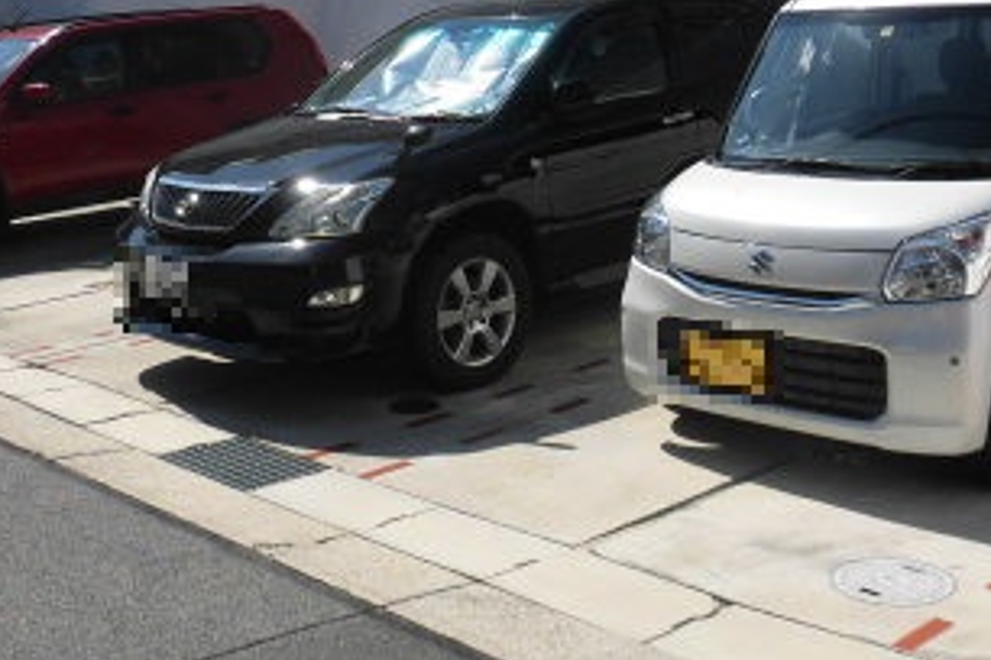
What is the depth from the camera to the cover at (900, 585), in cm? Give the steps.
Edge pixels: (830, 579), (956, 585)
Physical size parallel to the image plane: about 33.7 cm
Size in pixels = sqrt((956 - 830)^2 + (585 - 579)^2) = 126 px
Focal length: about 1440 px
Depth = focal length * physical size / size in pixels = 1440 * 33.7 / 126 = 385.1 cm
